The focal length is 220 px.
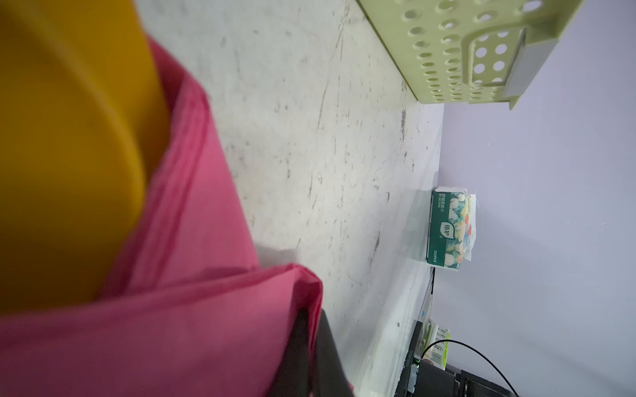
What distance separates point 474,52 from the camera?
0.136 meters

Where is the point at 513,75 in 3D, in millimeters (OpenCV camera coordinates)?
(127, -70, 140)

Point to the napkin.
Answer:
[192,240]

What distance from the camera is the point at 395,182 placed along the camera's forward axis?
20.3cm

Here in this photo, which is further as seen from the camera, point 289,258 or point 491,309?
point 491,309

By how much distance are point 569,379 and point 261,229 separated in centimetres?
84.7

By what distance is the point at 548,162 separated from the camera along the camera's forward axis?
445 millimetres

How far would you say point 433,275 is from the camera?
0.619 meters

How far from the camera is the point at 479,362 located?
611 millimetres

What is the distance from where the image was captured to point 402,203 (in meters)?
0.237

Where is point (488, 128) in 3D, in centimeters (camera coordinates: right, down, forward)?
(38.2, -13.6, 48.4)

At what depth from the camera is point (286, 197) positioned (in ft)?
0.269

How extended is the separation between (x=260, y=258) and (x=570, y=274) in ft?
2.295

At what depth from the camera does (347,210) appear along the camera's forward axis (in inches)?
4.94

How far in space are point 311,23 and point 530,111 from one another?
575mm

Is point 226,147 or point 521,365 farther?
point 521,365

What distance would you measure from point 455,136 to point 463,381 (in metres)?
0.439

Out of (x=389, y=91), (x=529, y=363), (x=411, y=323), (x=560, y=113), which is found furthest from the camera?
(x=529, y=363)
